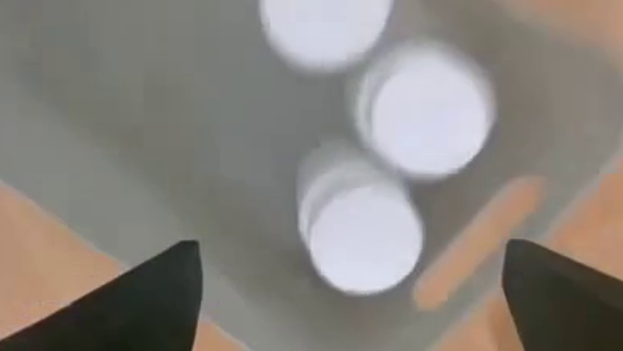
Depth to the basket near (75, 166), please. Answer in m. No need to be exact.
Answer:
Approximately 0.23 metres
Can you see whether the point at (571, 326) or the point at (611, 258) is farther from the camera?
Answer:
The point at (611, 258)
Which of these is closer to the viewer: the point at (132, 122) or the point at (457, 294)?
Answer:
The point at (132, 122)
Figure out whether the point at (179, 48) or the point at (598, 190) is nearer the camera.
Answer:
The point at (179, 48)
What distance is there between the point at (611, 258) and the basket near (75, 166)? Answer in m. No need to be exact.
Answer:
Approximately 0.26 metres
